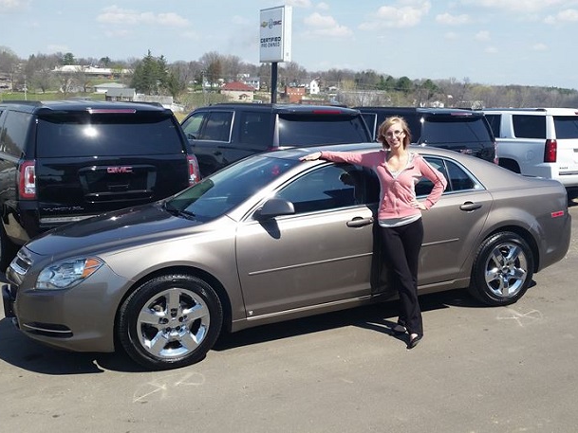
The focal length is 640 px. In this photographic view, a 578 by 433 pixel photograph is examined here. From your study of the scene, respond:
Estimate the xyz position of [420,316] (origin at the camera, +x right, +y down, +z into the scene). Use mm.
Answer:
(1013, 772, 4900)

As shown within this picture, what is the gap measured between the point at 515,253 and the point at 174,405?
11.2 feet

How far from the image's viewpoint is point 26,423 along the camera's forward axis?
3619 mm

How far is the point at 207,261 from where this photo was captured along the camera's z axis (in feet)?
14.5

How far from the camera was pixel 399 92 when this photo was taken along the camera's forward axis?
2986 centimetres

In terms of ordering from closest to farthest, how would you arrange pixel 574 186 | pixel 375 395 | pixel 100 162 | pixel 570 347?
pixel 375 395
pixel 570 347
pixel 100 162
pixel 574 186

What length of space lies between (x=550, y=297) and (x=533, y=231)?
771 millimetres

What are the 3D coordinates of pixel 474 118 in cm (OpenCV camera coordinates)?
(293, -155, 1011)

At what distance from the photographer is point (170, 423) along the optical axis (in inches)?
142

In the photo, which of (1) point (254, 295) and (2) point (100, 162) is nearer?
(1) point (254, 295)

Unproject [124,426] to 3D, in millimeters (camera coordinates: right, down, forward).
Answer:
(-916, 1176, 3573)

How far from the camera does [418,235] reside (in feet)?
16.0

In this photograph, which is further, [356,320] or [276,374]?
[356,320]

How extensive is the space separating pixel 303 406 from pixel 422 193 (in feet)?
7.54

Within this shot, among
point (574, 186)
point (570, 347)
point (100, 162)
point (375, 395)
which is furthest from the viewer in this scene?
point (574, 186)

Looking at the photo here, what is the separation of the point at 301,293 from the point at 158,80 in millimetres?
40816

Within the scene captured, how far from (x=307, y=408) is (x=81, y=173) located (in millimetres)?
3629

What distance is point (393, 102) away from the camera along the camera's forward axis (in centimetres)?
2639

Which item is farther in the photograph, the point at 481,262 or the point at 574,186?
the point at 574,186

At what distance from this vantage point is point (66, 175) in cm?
621

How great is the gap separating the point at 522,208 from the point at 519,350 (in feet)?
4.98

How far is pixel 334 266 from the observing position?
485cm

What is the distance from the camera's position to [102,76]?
53481 mm
